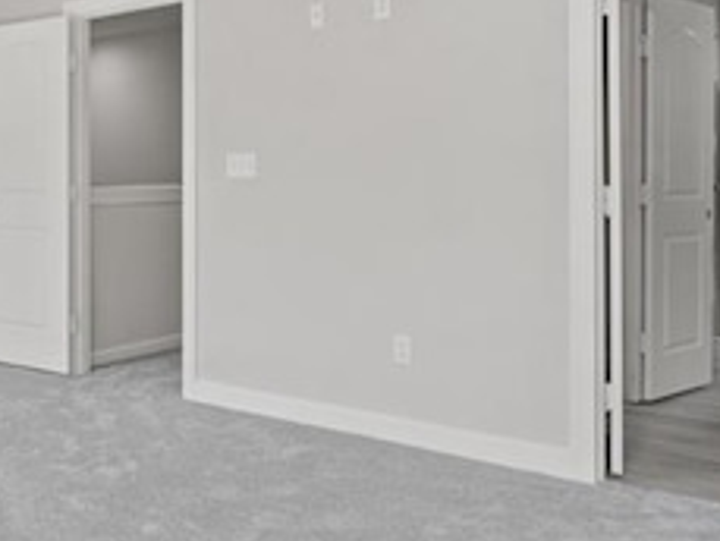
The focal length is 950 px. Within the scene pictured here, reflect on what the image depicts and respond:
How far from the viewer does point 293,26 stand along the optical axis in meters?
4.42

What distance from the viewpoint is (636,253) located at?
17.1ft

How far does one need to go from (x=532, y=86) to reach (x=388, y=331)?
1.18 metres

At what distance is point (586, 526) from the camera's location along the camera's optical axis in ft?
11.3

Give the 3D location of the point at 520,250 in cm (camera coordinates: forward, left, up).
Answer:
(403, -58, 9)

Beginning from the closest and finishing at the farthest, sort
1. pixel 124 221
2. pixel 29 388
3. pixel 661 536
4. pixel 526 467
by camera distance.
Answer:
pixel 661 536 → pixel 526 467 → pixel 29 388 → pixel 124 221

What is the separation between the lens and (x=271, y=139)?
14.8 ft

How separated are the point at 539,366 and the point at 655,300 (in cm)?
162

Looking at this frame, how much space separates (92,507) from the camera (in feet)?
10.5

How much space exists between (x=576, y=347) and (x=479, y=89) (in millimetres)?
1060

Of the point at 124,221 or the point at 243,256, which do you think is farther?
the point at 124,221

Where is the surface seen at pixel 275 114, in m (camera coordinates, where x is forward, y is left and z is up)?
(4.51, 0.41, 0.74)

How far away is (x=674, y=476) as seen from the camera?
4107mm

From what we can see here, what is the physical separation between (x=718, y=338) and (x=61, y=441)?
530 cm

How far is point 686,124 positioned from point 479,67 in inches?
79.7

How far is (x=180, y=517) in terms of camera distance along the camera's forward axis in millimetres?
3186

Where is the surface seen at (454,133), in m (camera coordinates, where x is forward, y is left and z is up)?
(4.11, -0.35, 0.57)

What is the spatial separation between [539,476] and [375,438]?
693mm

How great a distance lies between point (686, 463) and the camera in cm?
430

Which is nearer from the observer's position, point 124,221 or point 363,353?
point 363,353

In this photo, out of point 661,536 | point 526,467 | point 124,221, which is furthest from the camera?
point 124,221

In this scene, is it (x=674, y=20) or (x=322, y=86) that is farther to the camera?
(x=674, y=20)

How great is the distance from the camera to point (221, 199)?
470cm
